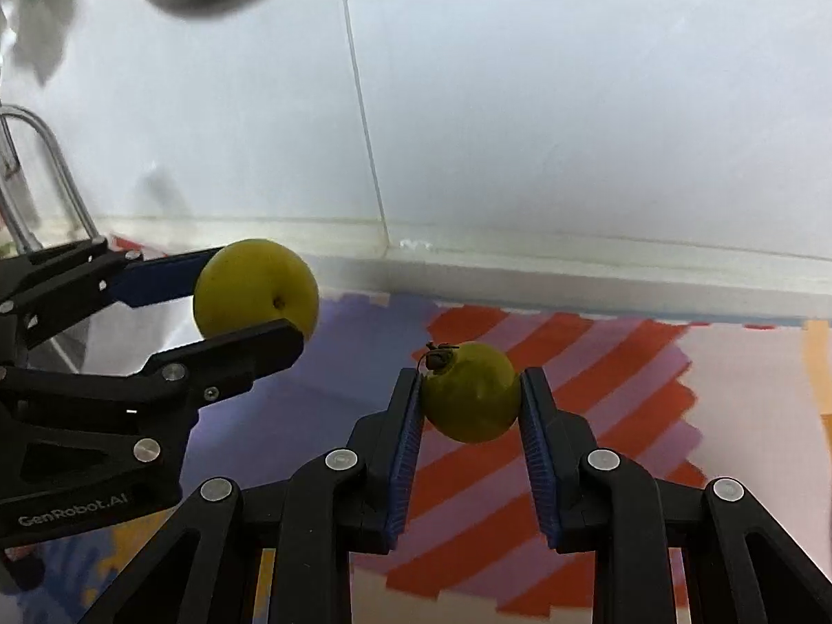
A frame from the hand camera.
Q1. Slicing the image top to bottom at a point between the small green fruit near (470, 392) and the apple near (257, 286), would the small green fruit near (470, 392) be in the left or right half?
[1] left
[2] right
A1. [2] right

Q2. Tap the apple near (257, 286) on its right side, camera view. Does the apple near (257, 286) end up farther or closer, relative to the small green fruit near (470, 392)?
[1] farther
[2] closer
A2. [1] farther

